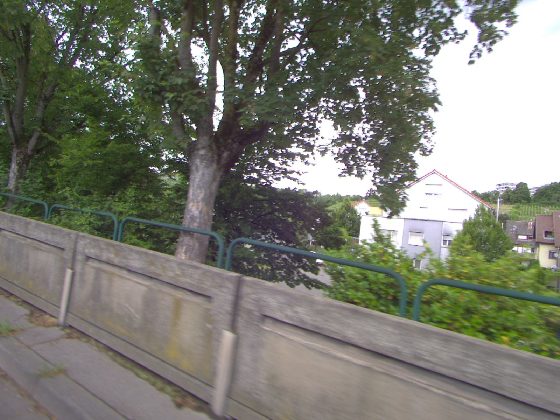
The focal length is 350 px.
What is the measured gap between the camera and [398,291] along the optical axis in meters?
4.89

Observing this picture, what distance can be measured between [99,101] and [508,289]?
10.0m

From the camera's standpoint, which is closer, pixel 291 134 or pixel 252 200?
pixel 291 134

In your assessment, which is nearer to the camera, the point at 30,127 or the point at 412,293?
the point at 412,293

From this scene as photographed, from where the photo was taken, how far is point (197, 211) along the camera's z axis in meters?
6.54

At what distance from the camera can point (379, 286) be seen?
4721 mm

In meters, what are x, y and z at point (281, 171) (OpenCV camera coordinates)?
(0.07, -1.08, 10.11)

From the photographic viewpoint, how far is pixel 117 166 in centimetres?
903

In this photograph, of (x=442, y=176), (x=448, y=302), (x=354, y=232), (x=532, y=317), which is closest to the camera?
(x=532, y=317)

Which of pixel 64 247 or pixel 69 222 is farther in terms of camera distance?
pixel 69 222

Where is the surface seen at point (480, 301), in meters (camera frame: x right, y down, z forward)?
(2.51, 1.10, 4.17)

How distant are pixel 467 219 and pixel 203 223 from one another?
35.7 metres

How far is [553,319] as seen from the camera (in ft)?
12.4

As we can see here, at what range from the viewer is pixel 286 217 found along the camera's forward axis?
977cm

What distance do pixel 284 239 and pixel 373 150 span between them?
18.3 feet

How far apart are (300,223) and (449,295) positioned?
5858mm

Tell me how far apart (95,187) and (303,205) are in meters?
5.82

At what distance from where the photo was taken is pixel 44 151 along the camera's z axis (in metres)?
11.9

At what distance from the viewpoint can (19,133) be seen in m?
11.1

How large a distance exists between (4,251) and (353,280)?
4.57m

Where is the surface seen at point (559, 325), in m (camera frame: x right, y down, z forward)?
(3.43, 1.36, 4.04)

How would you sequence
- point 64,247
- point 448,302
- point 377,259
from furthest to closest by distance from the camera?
1. point 377,259
2. point 448,302
3. point 64,247

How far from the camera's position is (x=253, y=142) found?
686 centimetres
